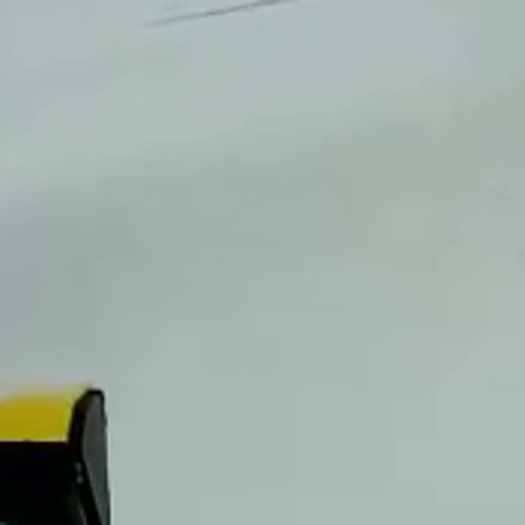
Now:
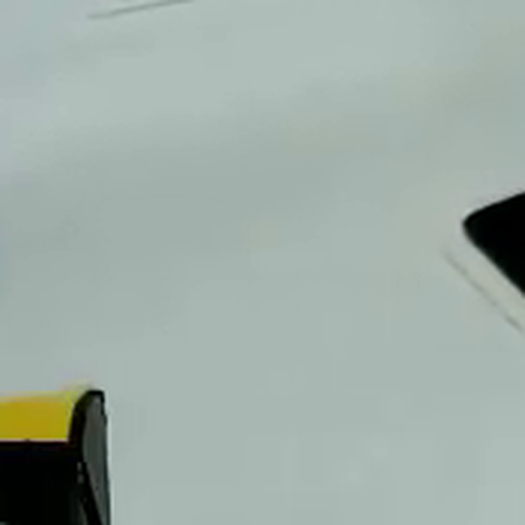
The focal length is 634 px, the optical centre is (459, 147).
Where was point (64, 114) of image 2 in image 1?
[118, 123]
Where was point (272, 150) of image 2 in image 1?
[336, 158]
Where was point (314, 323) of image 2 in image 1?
[395, 322]
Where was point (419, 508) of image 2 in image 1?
[509, 491]
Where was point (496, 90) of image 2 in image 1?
out of view
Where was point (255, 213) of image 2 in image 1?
[325, 218]
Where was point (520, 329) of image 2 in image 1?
out of view
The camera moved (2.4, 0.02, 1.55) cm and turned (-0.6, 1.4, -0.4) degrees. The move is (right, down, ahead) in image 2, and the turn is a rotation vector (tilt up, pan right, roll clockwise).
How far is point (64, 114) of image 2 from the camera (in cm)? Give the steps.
Same point in image 1: (118, 123)
Lens distortion: too large to triangulate
Depth by eye ≈ 35.7 cm
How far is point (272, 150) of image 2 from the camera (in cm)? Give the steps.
Same point in image 1: (336, 158)
Lens distortion: too large to triangulate
Depth by eye ≈ 33.6 cm
